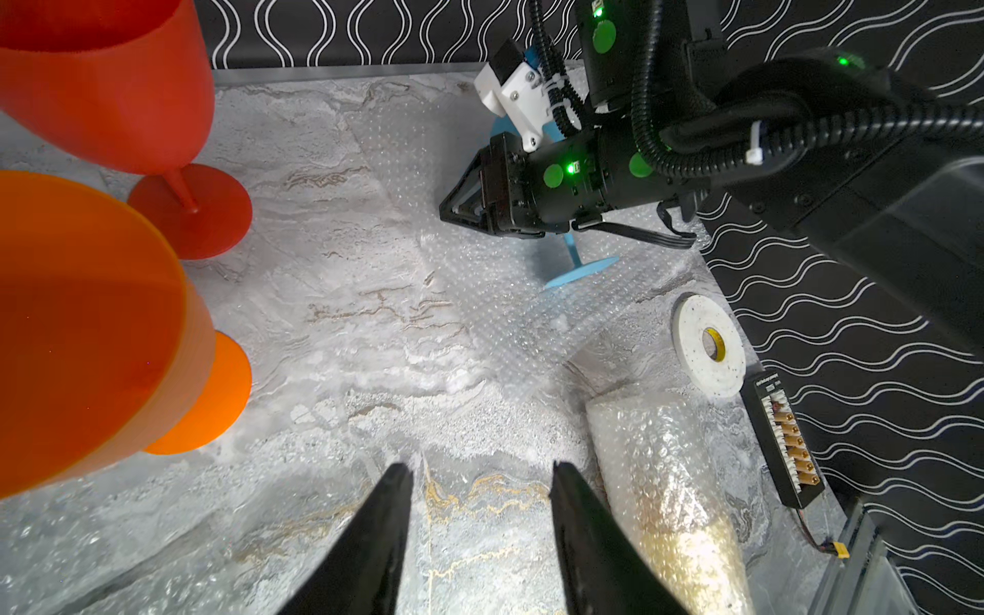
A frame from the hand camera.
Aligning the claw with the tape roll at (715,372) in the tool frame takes 0.289 metres right and 0.190 metres down.
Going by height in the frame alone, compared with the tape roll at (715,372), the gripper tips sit lower.
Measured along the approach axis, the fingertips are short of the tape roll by 0.281 metres.
